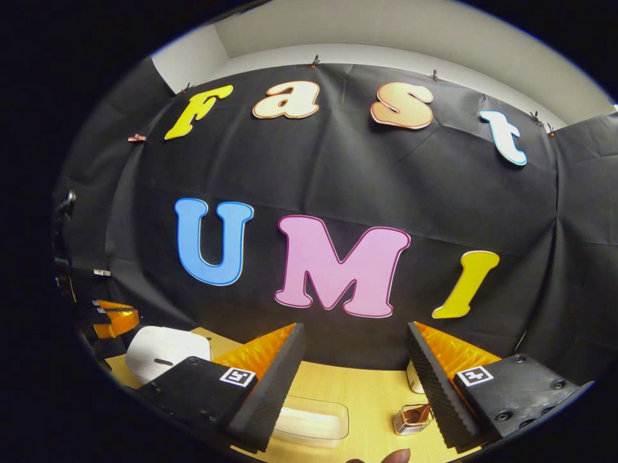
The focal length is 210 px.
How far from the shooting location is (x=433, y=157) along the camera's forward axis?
0.490m

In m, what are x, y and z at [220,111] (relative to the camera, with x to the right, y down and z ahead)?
(-0.355, -0.490, 0.585)

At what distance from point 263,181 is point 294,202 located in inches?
4.81

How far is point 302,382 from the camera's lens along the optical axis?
0.545 metres

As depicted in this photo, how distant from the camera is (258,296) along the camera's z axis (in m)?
0.617

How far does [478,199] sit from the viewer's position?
1.504 feet

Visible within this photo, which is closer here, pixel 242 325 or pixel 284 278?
pixel 284 278

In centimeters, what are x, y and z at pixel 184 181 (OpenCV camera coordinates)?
(-43.1, -19.0, 58.6)

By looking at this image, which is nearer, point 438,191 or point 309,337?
point 438,191

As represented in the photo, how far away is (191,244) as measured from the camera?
62.5cm

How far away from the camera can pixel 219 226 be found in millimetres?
604

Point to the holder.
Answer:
(412, 418)

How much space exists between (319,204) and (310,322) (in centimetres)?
41.8

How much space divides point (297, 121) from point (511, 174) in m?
0.755

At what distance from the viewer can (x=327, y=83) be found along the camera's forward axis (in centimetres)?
56.5

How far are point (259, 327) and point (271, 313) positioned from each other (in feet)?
0.358

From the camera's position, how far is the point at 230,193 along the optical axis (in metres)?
0.593

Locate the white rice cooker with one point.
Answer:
[159,350]
